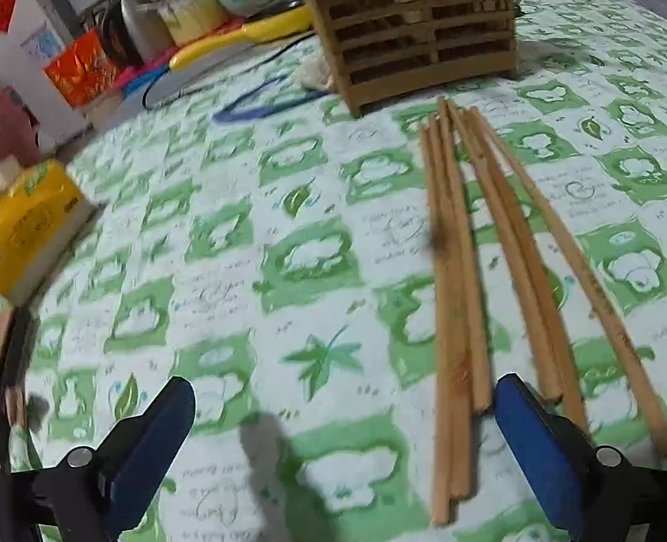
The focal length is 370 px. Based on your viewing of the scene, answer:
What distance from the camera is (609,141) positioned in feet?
0.537

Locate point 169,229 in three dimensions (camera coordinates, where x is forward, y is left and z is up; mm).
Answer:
(217, 104, 26)

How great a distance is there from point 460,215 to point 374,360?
0.076 meters

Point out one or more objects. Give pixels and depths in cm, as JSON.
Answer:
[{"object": "slatted wooden utensil holder", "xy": [415, 6], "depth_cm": 19.0}, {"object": "yellow tissue pack", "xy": [28, 228], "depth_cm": 21.8}, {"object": "green-and-white tablecloth", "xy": [223, 258], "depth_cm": 18.5}]

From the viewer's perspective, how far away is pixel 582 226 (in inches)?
5.43

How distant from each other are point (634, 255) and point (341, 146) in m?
0.176

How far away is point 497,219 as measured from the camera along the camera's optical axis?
15.1 centimetres

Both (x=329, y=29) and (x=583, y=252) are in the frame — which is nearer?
(x=583, y=252)

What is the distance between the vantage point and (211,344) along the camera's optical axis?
153mm

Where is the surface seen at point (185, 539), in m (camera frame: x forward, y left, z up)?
(0.099, 0.054, -0.096)

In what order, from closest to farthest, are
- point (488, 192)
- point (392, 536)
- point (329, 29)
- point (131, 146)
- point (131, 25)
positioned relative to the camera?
point (392, 536)
point (488, 192)
point (329, 29)
point (131, 146)
point (131, 25)

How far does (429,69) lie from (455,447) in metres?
0.236

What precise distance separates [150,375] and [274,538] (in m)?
0.093

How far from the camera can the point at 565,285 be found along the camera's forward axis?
12.4 cm

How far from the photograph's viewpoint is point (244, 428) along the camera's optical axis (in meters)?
0.124

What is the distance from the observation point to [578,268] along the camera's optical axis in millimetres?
124

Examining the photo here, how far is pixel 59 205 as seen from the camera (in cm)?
24.2

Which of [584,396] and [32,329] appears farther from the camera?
[32,329]
